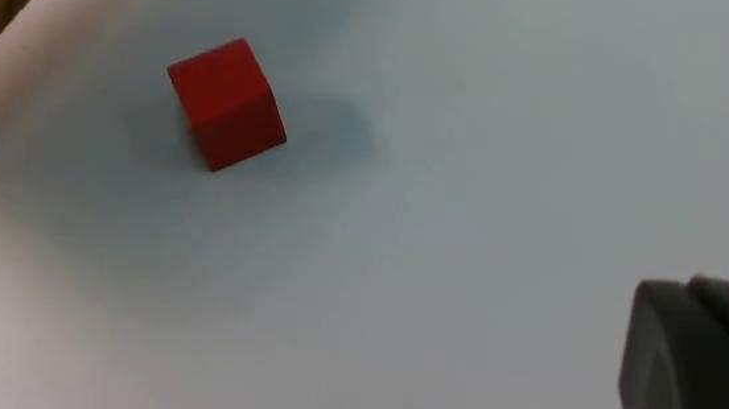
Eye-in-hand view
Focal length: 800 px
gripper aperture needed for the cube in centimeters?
4.8
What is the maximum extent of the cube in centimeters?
6.8
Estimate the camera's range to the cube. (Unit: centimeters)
45.0
